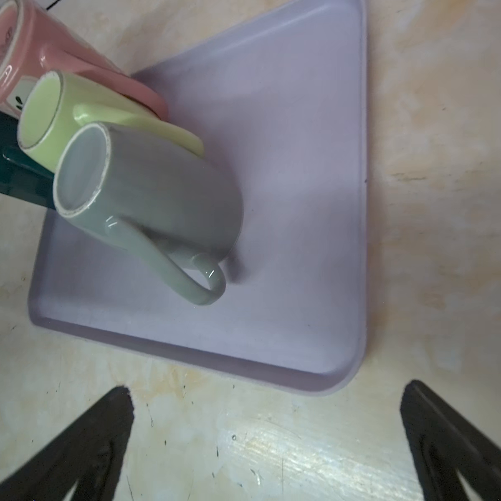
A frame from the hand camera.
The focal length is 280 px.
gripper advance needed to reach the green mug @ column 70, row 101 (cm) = 14.1
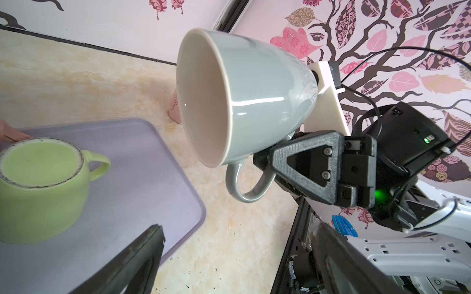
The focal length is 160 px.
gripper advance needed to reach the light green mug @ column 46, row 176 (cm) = 6.3
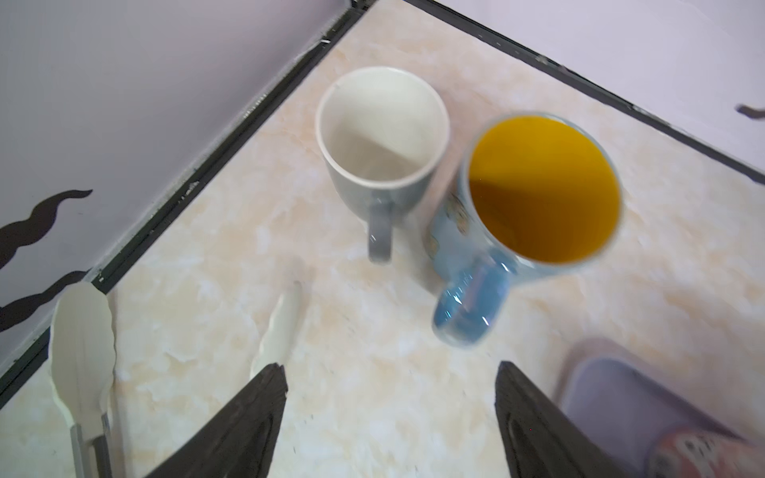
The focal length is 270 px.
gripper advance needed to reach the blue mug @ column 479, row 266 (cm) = 5.1
